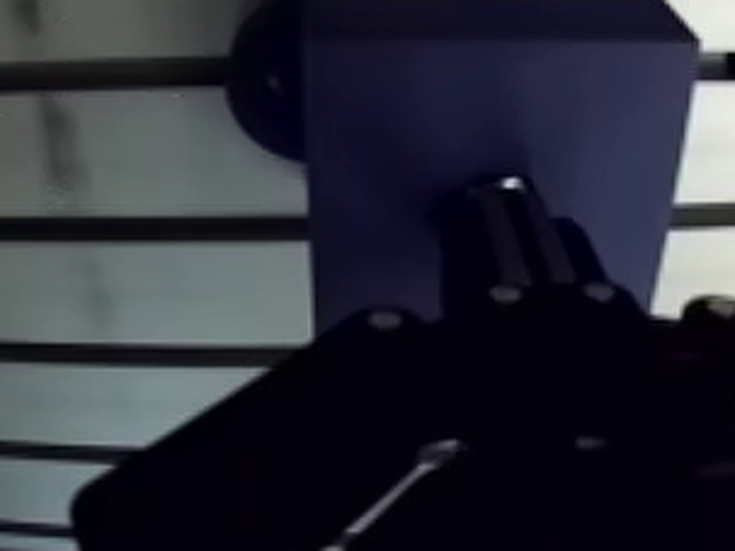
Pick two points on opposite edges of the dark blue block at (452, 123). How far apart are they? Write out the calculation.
Real size ≈ 7.3 cm
Endpoints: (305, 134), (688, 106)
Size in pixels = √((688 − 305)² + (134 − 106)²) = 384 px
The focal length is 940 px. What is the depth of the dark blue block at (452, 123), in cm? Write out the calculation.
Depth = focal length × real size / size in pixels = 940 × 7.3 / 384 = 17.9 cm
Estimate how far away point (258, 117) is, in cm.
23.5
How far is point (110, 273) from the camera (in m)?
0.277
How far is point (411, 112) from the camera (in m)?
0.171
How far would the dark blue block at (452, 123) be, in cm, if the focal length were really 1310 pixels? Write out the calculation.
Depth = focal length × real size / size in pixels = 1310 × 7.3 / 384 = 24.9 cm
